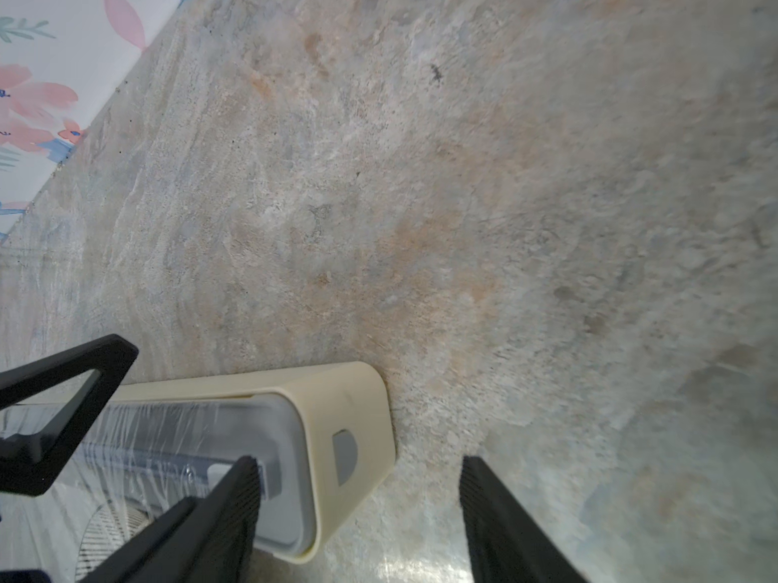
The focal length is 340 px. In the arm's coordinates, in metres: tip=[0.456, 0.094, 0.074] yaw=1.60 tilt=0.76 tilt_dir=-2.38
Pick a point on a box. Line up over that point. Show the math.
Box: pixel (343, 408)
Where the gripper would land: (442, 418)
Gap right in the picture: about -0.025 m
Gap up in the picture: about 0.009 m
Picture right, in the arm's axes = (cos(yaw), sin(yaw)) = (cos(1.60), sin(1.60)) = (-0.029, 1.000)
Picture up, in the arm's axes = (-sin(yaw), cos(yaw)) = (-1.000, -0.029)
Move = gap right * picture right + gap up * picture up = -0.025 * (-0.029, 1.000) + 0.009 * (-1.000, -0.029) = (-0.008, -0.025) m
Goal = tip + move = (0.456, 0.094) + (-0.008, -0.025) = (0.448, 0.069) m
Distance to move = sqrt((-0.008)^2 + (-0.025)^2) = 0.026 m
Lined up to begin with (within 0.02 m)? 0.026 >= 0.02, so no
